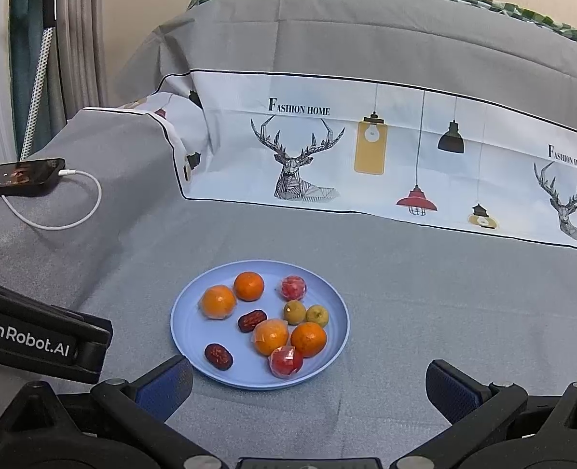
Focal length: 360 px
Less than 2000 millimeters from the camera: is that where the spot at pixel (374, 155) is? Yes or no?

Yes

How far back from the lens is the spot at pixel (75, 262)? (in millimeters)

385 millimeters

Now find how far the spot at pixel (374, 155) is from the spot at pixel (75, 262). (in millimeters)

565 millimeters

